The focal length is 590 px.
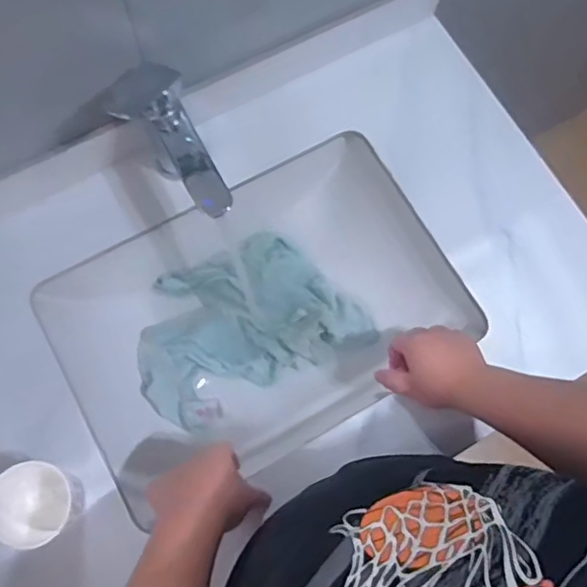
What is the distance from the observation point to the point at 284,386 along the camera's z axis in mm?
759

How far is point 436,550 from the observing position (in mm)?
322

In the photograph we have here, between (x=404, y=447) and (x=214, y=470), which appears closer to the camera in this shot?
(x=214, y=470)

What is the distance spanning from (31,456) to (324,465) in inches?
12.18

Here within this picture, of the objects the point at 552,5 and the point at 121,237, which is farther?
the point at 552,5

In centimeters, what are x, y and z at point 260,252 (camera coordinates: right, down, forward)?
(-4.6, -5.7, 82.1)

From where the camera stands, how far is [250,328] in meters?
0.79

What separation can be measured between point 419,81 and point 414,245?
0.681ft

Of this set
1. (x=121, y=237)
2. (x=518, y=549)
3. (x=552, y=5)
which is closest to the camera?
(x=518, y=549)

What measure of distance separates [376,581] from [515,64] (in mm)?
2043

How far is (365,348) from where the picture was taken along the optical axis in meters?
0.77

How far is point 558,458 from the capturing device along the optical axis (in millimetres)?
477

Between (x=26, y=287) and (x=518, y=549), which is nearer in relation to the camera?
(x=518, y=549)

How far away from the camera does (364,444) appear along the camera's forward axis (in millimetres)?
624

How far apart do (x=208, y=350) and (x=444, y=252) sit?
12.68 inches

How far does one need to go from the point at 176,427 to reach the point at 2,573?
22.7 centimetres

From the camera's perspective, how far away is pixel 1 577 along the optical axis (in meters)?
0.59

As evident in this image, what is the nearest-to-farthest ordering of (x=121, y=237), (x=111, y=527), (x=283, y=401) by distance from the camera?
(x=111, y=527) → (x=121, y=237) → (x=283, y=401)

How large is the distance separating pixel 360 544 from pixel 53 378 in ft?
1.41

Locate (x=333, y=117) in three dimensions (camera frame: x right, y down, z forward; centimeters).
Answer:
(5.1, -22.5, 75.1)

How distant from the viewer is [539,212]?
0.70 metres

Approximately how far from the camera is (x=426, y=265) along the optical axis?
72.9cm

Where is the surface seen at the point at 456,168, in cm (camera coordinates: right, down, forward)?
(19.8, -15.2, 71.7)
